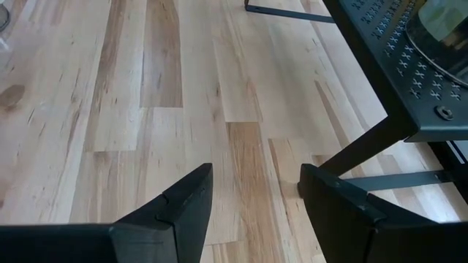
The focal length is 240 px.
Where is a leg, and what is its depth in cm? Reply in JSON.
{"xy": [387, 132], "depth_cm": 13.2}
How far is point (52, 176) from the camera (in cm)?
19.0
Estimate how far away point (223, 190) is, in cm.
21.7
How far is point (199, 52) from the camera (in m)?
0.31
